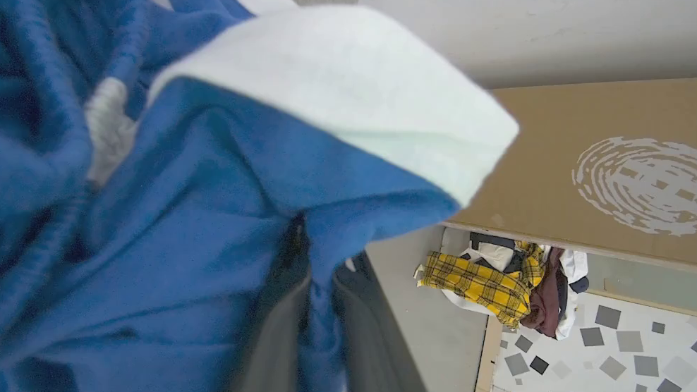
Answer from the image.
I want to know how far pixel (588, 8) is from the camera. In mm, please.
Roughly 443 millimetres.

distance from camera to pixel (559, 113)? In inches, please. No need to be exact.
Roughly 21 inches.

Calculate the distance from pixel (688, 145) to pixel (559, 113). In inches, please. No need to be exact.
Roughly 6 inches.

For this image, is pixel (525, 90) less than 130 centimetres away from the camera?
Yes.

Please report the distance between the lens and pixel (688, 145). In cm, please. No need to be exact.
Roughly 45 centimetres.

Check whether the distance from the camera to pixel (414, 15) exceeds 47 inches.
No.

